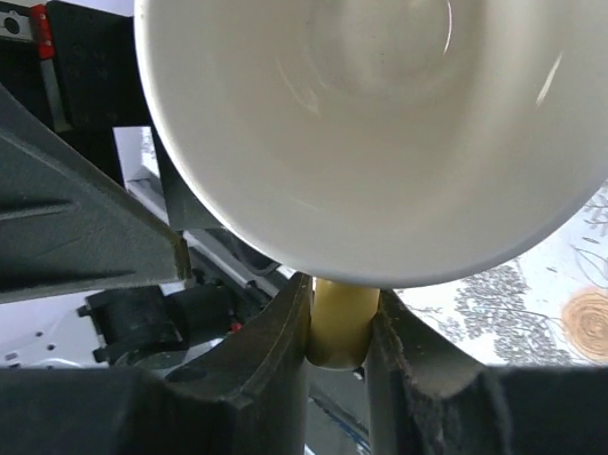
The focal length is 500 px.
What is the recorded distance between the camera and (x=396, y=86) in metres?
0.103

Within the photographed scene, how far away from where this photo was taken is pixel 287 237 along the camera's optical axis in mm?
92

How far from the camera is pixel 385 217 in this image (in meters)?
0.095

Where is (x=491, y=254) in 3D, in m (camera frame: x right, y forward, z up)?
(0.034, 0.087, -0.005)

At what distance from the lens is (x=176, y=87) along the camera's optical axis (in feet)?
0.290

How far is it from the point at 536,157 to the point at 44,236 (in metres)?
0.128

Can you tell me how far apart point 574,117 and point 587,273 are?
0.207 metres

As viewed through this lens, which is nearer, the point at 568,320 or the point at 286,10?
the point at 286,10

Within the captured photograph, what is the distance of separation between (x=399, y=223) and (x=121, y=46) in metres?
0.185

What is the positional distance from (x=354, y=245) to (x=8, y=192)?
4.14 inches

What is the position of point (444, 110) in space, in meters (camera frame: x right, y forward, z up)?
(0.029, 0.099, 0.024)

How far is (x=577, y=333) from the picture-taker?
0.266 m

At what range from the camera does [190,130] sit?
90 mm

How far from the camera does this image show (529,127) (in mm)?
90

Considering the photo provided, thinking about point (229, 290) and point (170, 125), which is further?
point (229, 290)

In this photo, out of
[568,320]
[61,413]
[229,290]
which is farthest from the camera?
[229,290]

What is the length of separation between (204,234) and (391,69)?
0.538m

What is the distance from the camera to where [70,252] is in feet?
0.462

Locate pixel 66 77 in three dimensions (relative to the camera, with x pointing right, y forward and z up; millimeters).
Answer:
(-91, 196, 58)

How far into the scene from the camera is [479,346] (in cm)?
32.0

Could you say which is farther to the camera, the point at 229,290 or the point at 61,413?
the point at 229,290

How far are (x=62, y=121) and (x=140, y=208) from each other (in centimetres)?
8.6

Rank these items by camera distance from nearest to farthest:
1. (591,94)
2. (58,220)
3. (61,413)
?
1. (61,413)
2. (591,94)
3. (58,220)
